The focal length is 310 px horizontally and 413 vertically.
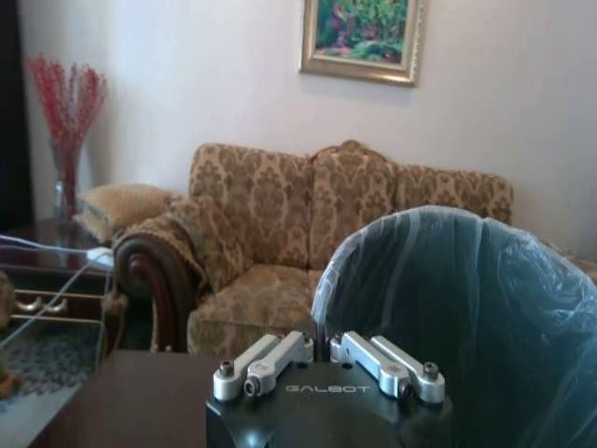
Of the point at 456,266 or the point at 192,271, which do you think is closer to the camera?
the point at 456,266

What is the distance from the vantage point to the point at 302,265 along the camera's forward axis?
6.038 feet

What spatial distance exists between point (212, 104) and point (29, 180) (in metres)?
1.309

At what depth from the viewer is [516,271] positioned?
0.799 ft

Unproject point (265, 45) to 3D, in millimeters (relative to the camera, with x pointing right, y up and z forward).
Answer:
(-250, 912, 2049)

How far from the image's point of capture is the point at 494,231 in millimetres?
253

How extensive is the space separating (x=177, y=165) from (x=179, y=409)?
1654mm

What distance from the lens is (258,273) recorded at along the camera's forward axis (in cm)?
166.9

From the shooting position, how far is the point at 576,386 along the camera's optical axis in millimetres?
210

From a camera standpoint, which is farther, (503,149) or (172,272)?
(503,149)

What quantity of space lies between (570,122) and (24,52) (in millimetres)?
3782

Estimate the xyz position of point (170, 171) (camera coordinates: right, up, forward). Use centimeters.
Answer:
(-92.3, 28.3, 211.6)

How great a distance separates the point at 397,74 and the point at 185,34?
4.780 ft

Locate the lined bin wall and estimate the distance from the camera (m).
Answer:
(466, 327), 0.264 m

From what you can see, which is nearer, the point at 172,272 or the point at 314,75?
the point at 172,272

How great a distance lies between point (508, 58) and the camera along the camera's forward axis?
6.968 ft

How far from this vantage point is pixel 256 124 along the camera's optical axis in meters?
2.110

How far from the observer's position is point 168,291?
128.3 cm
